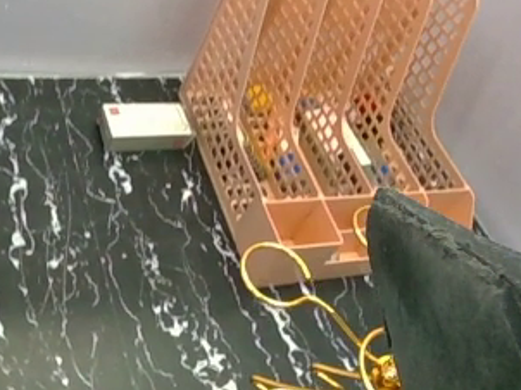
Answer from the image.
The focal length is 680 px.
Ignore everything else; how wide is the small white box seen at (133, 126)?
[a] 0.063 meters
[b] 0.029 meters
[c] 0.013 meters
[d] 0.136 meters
[a] 0.063 meters

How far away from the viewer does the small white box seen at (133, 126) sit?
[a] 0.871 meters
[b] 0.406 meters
[a] 0.871 meters

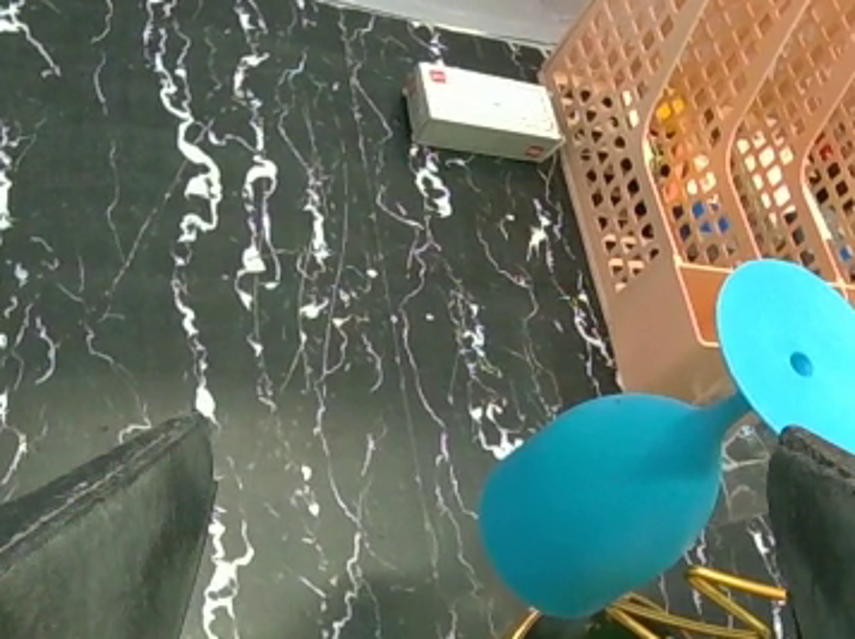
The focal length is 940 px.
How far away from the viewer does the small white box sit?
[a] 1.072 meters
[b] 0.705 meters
[b] 0.705 meters

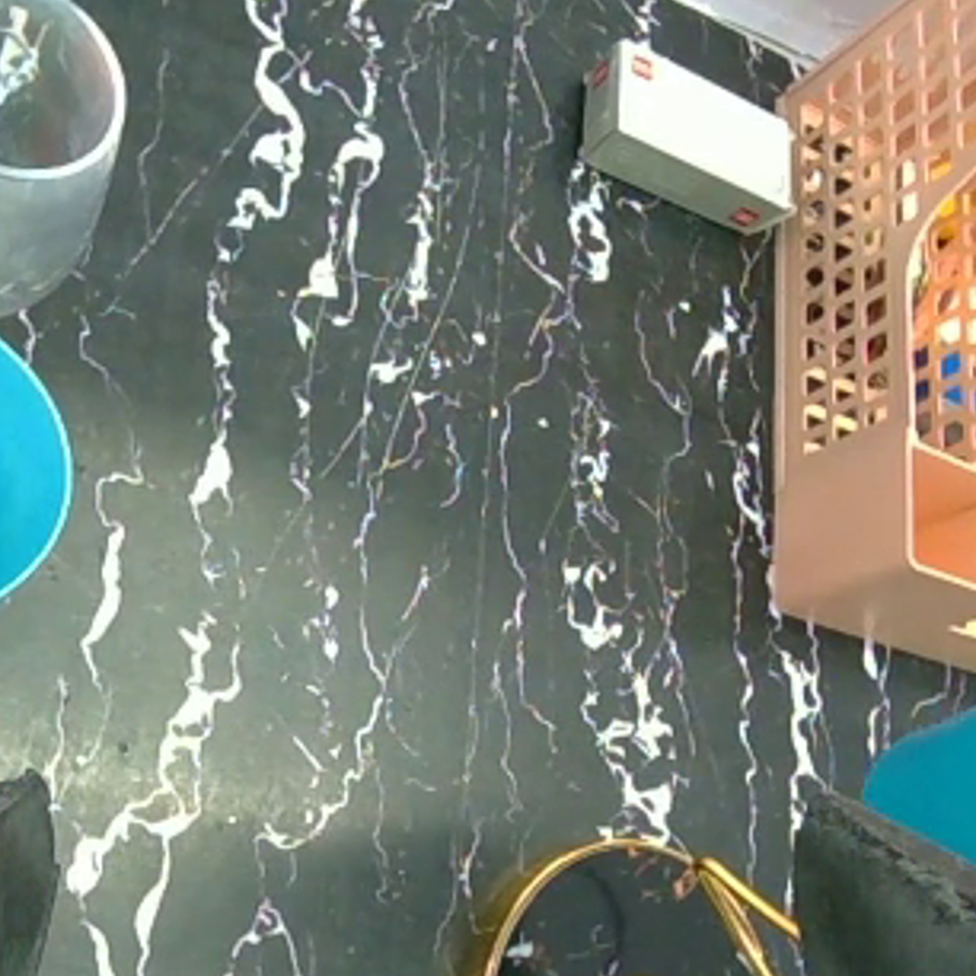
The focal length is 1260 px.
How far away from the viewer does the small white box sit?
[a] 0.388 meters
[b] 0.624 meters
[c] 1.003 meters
[b] 0.624 meters

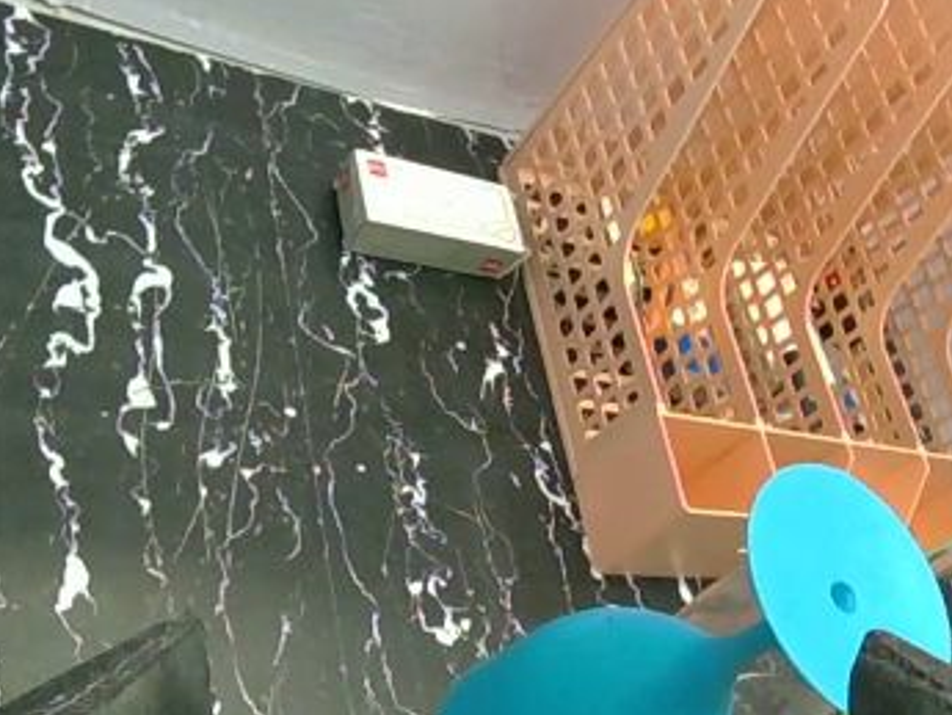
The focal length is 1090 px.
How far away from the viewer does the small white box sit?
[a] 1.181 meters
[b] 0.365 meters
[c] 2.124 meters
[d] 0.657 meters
[d] 0.657 meters

